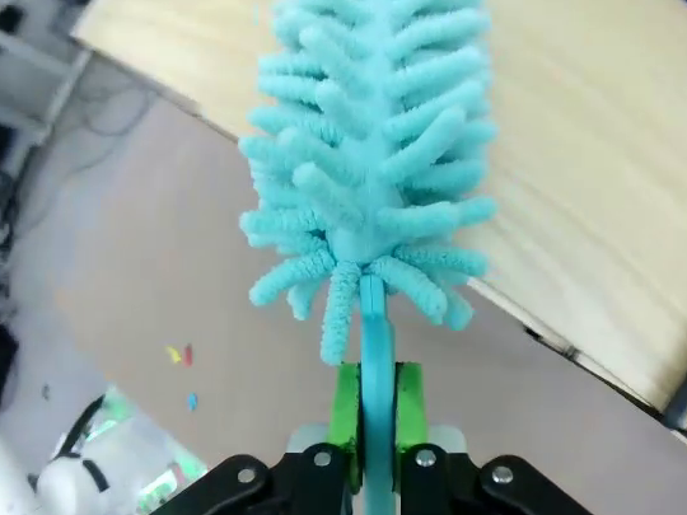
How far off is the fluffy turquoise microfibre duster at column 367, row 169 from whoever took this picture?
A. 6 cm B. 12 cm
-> B. 12 cm
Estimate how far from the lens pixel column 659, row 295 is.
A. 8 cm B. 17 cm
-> B. 17 cm
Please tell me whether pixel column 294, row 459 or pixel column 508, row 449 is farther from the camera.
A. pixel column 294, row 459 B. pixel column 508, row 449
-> B. pixel column 508, row 449
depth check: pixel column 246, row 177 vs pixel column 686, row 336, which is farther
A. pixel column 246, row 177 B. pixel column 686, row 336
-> A. pixel column 246, row 177
